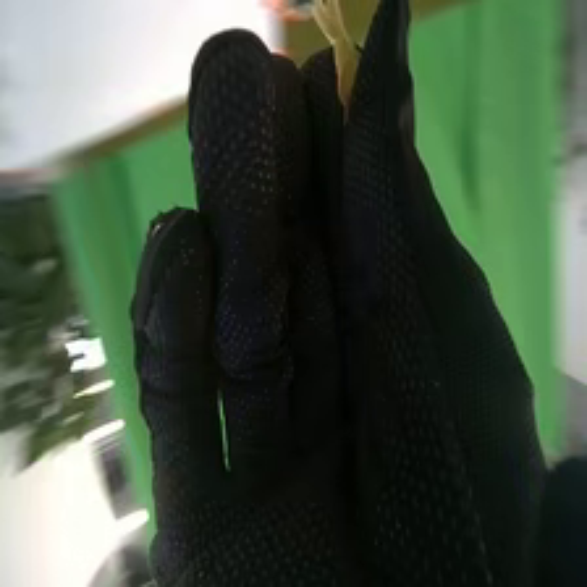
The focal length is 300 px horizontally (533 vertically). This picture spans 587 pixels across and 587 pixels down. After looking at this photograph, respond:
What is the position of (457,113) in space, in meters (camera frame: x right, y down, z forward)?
(0.646, -0.401, 1.181)

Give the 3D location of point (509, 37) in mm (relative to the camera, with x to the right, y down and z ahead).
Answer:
(843, -564, 1159)

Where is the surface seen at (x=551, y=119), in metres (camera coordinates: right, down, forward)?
(1.087, -0.413, 1.250)

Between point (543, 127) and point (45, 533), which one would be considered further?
point (45, 533)

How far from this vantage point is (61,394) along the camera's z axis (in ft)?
8.271

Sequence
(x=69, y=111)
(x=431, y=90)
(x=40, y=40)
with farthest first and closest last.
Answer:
1. (x=431, y=90)
2. (x=69, y=111)
3. (x=40, y=40)

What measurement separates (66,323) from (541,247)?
334.2 cm

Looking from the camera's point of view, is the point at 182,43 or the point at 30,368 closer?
the point at 182,43

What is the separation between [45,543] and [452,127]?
337.4cm

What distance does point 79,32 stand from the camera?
0.192 meters

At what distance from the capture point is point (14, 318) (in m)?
2.287

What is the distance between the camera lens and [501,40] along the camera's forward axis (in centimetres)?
115.5

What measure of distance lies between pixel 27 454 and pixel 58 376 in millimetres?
382

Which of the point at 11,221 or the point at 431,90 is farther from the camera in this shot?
the point at 11,221

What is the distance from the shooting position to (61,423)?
2.515 metres

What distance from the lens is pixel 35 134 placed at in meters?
0.271

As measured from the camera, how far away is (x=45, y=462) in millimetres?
2456

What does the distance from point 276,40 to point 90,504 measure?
3.375m

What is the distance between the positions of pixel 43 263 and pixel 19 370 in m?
0.506

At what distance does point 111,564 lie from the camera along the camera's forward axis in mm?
2939

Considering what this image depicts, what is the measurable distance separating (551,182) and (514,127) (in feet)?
0.793

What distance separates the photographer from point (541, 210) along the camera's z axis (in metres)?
1.288

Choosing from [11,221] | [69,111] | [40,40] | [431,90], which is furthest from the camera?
[11,221]
